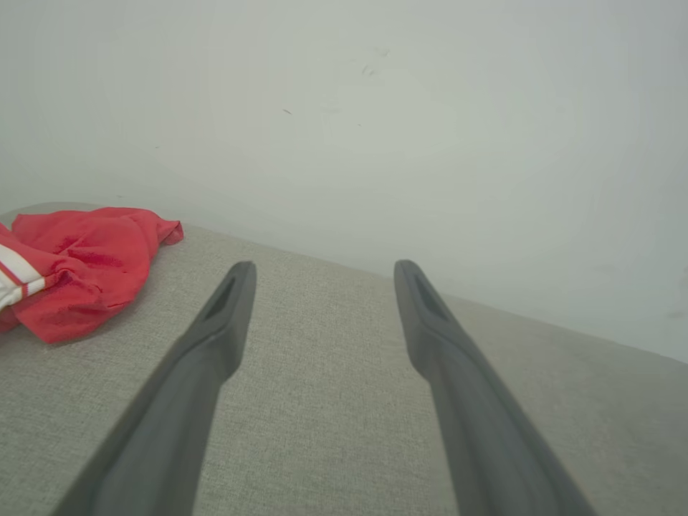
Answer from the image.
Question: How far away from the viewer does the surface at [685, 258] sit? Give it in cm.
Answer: Close to 66.0 cm.

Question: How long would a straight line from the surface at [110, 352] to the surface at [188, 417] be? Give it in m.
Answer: Estimated: 0.252 m.

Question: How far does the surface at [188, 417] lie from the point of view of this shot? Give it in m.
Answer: That's 0.065 m.

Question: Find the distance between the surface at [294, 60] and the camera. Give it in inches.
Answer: It's about 20.7 in away.

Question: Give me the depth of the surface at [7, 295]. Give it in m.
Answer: 0.226 m, roughly.

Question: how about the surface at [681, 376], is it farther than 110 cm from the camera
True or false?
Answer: false

